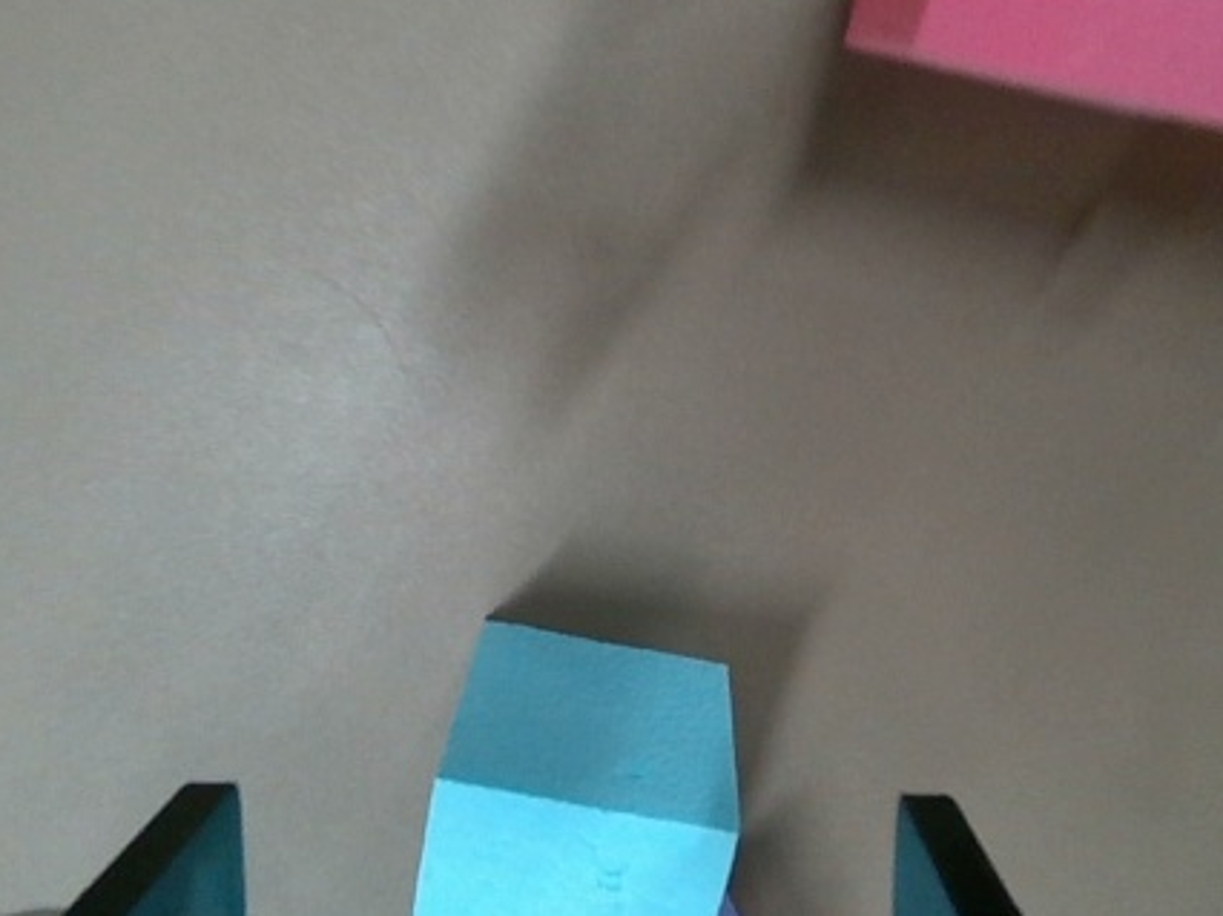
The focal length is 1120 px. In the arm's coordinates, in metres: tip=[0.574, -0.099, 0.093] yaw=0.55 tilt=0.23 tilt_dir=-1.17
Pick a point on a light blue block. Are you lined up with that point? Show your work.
Light blue block: pixel (584, 814)
Going straight down, the gripper lands at: (609, 570)
Gap right in the picture ≈ -0.001 m
Gap up in the picture ≈ -0.021 m
Picture right, in the arm's axes = (cos(yaw), sin(yaw)) = (cos(0.55), sin(0.55)) = (0.853, 0.523)
Picture up, in the arm's axes = (-sin(yaw), cos(yaw)) = (-0.523, 0.853)
Move = gap right × picture right + gap up × picture up = -0.001 × (0.853, 0.523) + (-0.021) × (-0.523, 0.853) = (0.010, -0.018) m
Goal = tip + move = (0.574, -0.099) + (0.010, -0.018) = (0.584, -0.117) m
Length of the move = √(0.010² + (-0.018)²) = 0.021 m
Lined up (within 0.02 m)? 0.021 ≥ 0.02, so no
